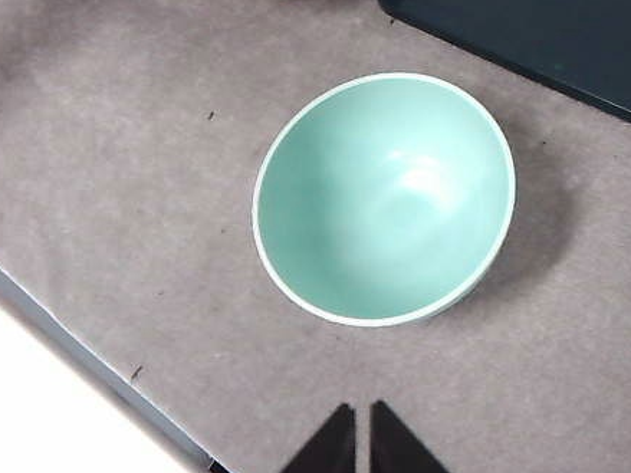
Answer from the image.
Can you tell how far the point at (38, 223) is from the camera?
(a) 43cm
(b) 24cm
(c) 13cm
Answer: a
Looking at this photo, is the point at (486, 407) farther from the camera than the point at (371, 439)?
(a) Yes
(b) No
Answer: a
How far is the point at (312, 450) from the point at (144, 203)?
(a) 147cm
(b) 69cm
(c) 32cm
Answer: c
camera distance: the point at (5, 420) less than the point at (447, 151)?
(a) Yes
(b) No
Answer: b
